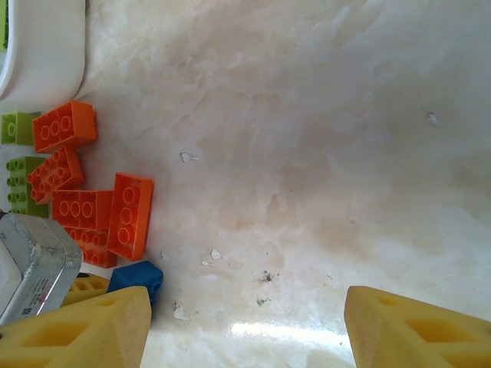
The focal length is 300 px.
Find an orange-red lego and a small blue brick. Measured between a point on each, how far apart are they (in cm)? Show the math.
Orange-red lego: pixel (132, 198), depth ≈ 23.7 cm
Small blue brick: pixel (142, 274), depth ≈ 22.0 cm
Gap across the image ≈ 5.6 cm
Depth gap = 23.7 - 22.0 = 1.7 cm
Straight-line distance = sqrt(gap across the image^2 + depth gap^2) = sqrt(5.6^2 + 1.7^2) = 5.9 cm
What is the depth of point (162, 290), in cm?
23.2
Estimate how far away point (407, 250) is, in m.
0.151
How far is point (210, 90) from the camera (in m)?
0.209
